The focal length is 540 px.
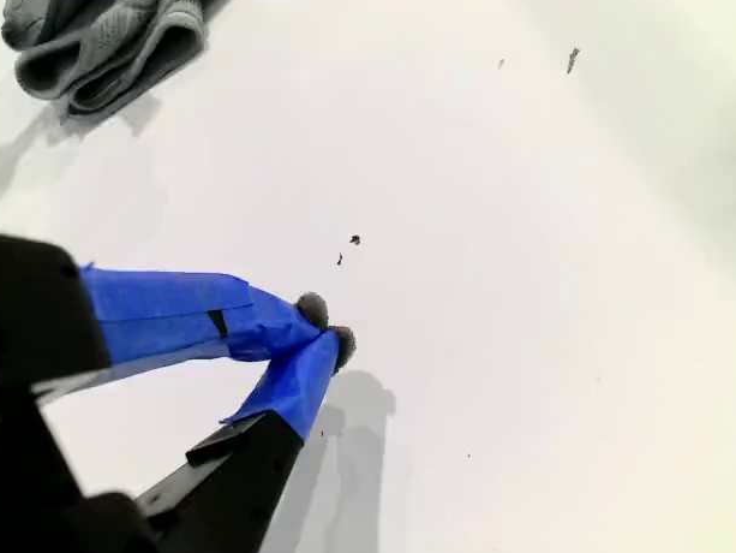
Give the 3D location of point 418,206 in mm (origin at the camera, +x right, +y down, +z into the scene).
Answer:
(16, -22, 173)

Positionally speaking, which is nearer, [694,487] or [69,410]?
[694,487]

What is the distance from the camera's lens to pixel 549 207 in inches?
6.06

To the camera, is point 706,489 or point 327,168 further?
point 327,168

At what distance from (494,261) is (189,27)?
18.3 cm

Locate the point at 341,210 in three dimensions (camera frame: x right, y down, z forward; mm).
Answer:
(-9, -22, 184)

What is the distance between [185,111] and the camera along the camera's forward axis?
235 millimetres

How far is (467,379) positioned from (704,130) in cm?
9.0

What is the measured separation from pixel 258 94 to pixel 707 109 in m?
0.15

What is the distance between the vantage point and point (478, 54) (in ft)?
0.60

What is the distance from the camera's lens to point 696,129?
0.470 feet

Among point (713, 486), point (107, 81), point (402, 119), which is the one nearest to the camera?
point (713, 486)

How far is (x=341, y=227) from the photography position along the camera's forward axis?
0.18 metres

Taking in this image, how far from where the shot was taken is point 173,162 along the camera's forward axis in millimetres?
227

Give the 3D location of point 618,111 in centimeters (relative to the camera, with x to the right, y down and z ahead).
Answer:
(7.1, -4.7, 15.4)

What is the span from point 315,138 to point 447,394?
0.344 ft

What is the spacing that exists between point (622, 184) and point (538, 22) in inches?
2.54

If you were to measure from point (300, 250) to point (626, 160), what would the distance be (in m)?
0.10

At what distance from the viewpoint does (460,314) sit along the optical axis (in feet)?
0.51

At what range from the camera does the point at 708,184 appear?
0.452 feet

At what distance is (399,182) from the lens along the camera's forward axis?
179 mm

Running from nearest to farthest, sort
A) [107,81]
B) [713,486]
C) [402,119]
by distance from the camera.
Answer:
[713,486], [402,119], [107,81]

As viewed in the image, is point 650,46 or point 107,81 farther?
point 107,81
